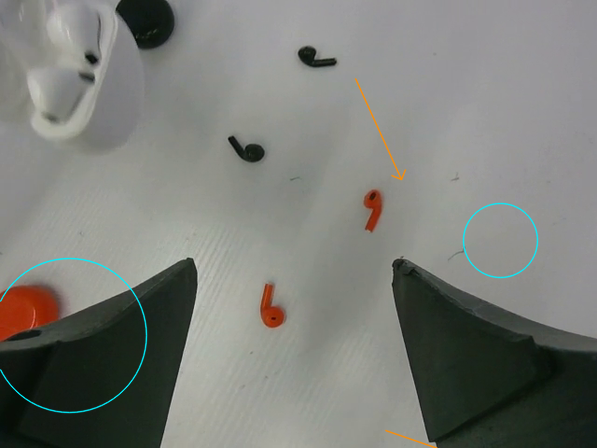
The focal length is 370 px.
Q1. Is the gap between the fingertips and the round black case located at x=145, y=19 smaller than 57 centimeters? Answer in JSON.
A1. {"answer": true}

